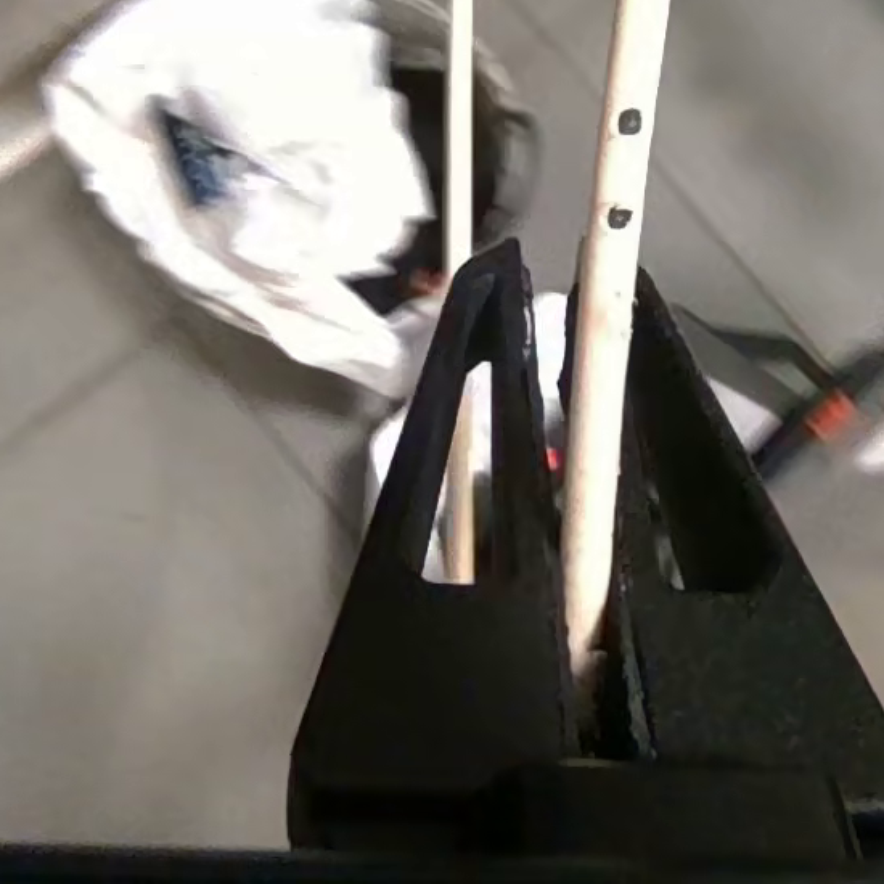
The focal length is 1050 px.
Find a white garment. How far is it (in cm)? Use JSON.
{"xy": [270, 211], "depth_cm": 87.4}
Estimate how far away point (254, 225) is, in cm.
87.4
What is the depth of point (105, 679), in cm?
125.7
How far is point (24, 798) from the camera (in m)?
1.232
